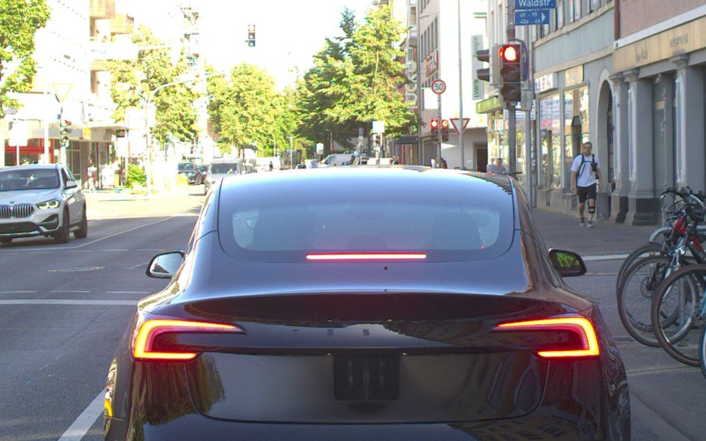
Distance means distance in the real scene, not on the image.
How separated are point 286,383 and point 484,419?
639mm

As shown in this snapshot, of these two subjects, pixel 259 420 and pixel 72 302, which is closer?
pixel 259 420

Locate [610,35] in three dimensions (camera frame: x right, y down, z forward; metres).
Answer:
(6.14, -4.39, 43.13)

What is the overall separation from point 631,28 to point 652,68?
2.77m

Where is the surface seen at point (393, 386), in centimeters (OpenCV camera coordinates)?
(13, 52, 575)

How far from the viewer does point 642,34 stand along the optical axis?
38.7 m

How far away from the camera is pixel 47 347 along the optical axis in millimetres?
14554

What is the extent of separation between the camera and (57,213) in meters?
34.5

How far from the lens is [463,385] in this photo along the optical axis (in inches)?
216

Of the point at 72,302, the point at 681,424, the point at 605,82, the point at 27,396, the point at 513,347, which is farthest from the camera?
the point at 605,82

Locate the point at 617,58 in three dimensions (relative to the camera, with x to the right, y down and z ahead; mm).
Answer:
(6184, -3752, 42191)

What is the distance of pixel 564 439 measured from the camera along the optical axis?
576 cm

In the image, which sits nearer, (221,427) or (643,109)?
(221,427)

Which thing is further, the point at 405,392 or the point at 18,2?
the point at 18,2

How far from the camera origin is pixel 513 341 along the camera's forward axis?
5.77 meters

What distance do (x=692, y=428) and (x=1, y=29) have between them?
35955 millimetres

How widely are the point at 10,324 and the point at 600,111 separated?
30.9 m

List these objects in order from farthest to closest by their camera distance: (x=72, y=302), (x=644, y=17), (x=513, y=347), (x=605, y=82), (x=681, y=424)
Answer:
1. (x=605, y=82)
2. (x=644, y=17)
3. (x=72, y=302)
4. (x=681, y=424)
5. (x=513, y=347)

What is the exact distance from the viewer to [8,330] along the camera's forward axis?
15992 mm

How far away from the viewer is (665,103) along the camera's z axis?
122 feet

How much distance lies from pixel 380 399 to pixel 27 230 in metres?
29.6

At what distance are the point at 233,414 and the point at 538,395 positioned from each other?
96 centimetres

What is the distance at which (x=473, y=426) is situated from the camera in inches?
227
